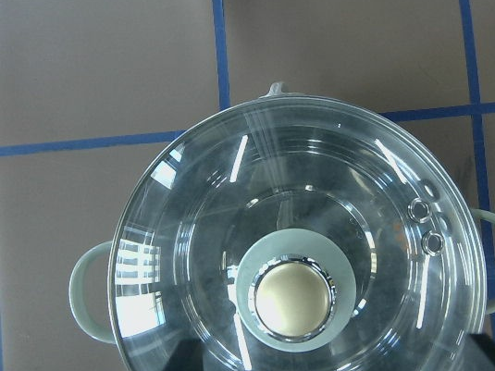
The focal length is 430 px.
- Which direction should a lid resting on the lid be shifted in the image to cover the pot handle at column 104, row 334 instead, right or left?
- Left
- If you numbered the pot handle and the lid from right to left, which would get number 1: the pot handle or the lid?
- The lid
